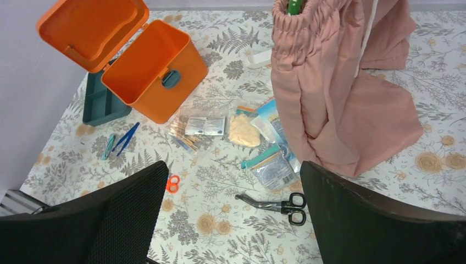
Question: What left-right shift would put the TCP in line with the pink garment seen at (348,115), in cm? Roughly is fine. Say it as you would aloud.
Answer: twenty-three centimetres right

Question: how far ahead of the gripper tips is the pink garment along its axis
(Unit: cm) Roughly is fine. Say it as you would aloud.
Answer: twenty-six centimetres

